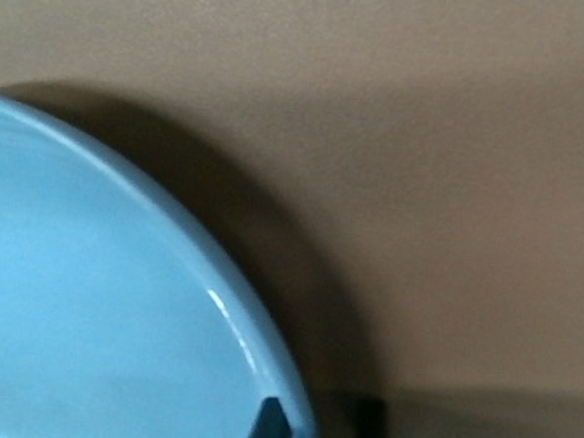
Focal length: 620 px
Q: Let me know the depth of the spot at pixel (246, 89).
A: 142 millimetres
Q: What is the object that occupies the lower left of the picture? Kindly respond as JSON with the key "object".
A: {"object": "light blue plate"}
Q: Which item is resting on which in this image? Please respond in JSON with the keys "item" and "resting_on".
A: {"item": "blue plate", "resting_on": "brown surface"}
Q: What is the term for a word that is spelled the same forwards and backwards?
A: Such a word is called a palindrome.
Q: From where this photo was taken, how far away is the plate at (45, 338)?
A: 191 millimetres
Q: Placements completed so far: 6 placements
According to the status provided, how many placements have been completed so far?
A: 6 placements
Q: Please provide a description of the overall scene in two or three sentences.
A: Part of a glossy light blue plate with a raised rim is visible on a plain brown surface, and it casts a dark curved shadow. Two dark tips, probably those of the gripper, appear at the bottom edge. The image is somewhat blurred and the remainder of the surface is empty.
